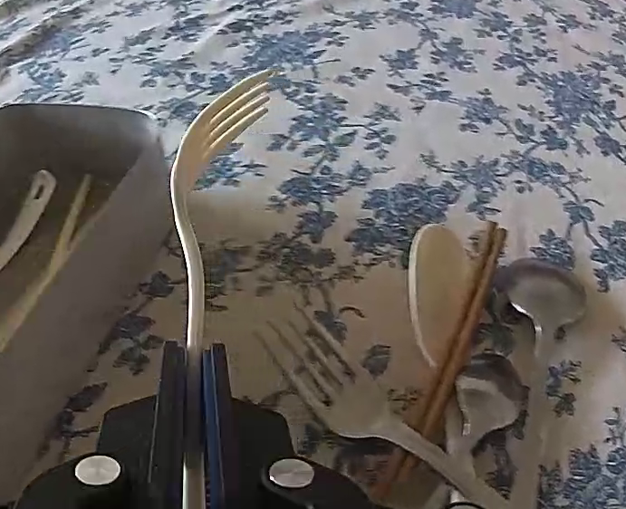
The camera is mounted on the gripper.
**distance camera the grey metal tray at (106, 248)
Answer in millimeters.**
219

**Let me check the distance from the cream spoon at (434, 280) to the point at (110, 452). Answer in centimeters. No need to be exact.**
17

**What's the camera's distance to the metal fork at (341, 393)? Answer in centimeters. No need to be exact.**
22

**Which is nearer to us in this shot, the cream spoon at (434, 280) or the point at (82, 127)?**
cream spoon at (434, 280)

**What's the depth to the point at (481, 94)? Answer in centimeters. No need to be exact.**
37

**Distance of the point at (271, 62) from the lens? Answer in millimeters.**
411

